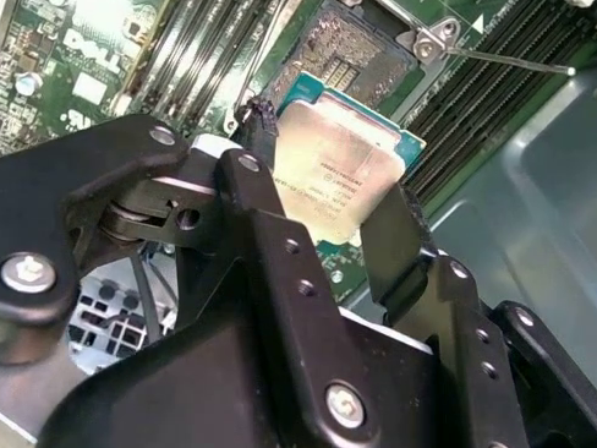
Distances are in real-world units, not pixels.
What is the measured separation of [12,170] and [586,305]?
7.07 inches

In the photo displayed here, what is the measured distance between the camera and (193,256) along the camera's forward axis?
0.370ft

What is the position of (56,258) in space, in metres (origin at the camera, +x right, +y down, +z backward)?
(-0.034, 0.005, -0.067)

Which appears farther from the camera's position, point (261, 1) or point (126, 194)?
point (261, 1)

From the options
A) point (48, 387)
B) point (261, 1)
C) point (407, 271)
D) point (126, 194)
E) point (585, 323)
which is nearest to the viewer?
point (48, 387)

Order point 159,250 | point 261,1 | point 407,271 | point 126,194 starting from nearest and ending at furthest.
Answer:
point 126,194 → point 407,271 → point 261,1 → point 159,250

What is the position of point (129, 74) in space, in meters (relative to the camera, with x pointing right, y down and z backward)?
(-0.078, -0.069, -0.219)

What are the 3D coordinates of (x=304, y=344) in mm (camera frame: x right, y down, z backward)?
(1, 17, -70)

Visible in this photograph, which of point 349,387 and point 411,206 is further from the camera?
point 411,206

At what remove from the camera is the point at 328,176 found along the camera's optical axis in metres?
0.154

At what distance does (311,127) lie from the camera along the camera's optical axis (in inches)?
5.69

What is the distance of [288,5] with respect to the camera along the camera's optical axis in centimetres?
20.4

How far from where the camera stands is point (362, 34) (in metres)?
0.211

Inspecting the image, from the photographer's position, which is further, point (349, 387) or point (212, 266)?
point (212, 266)

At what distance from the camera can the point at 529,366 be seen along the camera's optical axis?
0.108 metres

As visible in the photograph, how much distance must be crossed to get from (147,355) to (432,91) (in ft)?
0.657

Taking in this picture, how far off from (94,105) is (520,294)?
0.211m

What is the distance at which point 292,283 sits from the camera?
0.264ft

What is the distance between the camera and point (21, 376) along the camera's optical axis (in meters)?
0.062

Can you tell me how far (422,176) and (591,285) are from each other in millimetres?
101

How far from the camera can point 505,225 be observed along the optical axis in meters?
0.223

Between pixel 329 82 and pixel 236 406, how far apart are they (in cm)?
18.6

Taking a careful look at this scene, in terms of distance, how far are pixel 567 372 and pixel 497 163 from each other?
0.162 m
